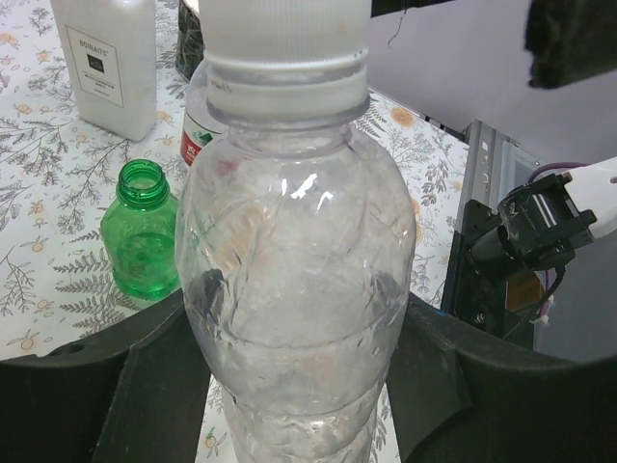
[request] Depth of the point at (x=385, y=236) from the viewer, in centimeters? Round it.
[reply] 8
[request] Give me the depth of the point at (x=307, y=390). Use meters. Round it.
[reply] 0.08
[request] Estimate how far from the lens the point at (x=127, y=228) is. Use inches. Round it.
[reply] 10
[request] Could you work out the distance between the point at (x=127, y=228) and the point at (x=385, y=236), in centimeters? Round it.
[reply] 22
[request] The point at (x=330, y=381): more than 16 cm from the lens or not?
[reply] No
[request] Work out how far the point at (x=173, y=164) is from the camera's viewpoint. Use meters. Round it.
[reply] 0.43
